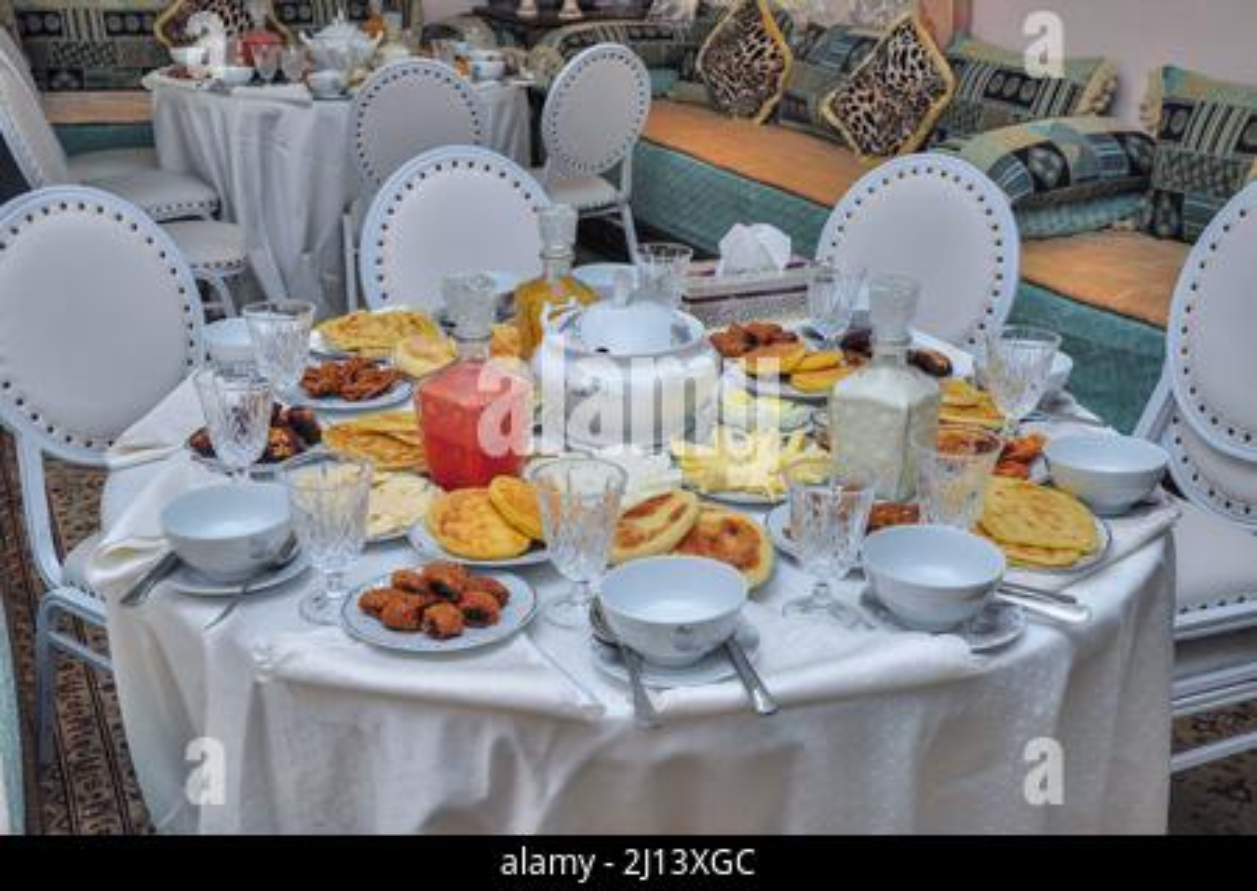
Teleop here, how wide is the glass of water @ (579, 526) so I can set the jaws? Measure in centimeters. Around 6.8 cm across.
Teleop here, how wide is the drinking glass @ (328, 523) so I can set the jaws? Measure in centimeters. Around 6.9 cm across.
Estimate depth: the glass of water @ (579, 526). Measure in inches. Looks like 80.4 in.
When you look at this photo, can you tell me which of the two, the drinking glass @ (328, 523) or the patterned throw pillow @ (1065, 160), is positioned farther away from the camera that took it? My answer is the patterned throw pillow.
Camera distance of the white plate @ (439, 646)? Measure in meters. I'd estimate 2.012 m.
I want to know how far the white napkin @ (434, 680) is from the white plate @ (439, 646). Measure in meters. I'd say 0.052 m.
